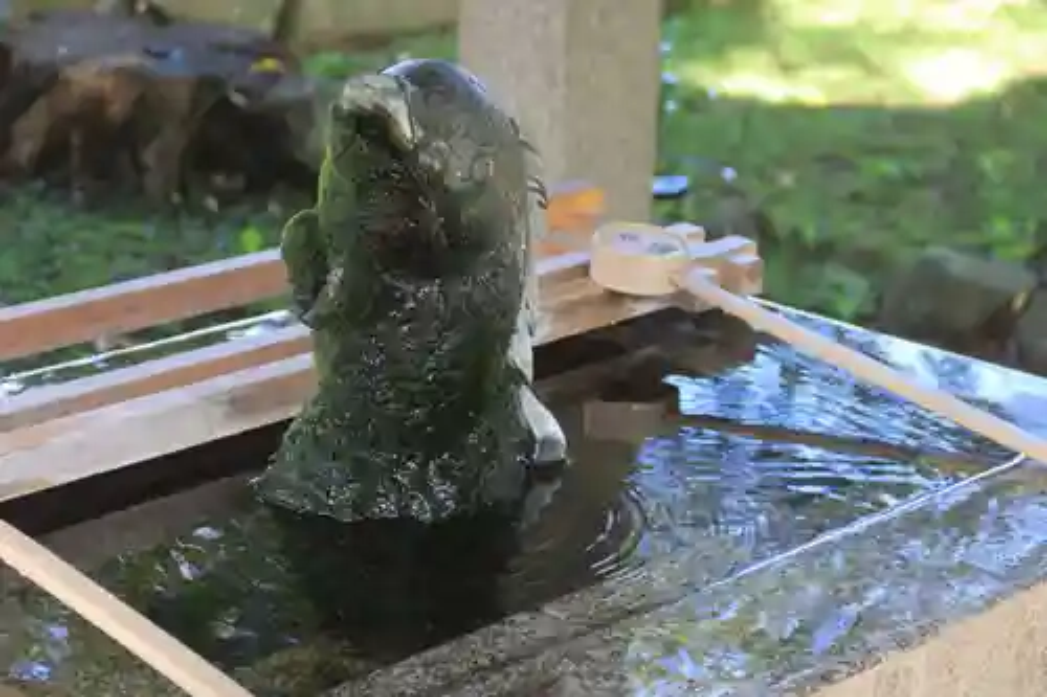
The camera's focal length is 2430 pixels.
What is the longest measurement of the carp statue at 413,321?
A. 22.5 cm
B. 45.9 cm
B
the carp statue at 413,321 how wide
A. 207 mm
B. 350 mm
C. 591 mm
A
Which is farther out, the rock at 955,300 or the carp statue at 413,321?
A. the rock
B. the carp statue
A
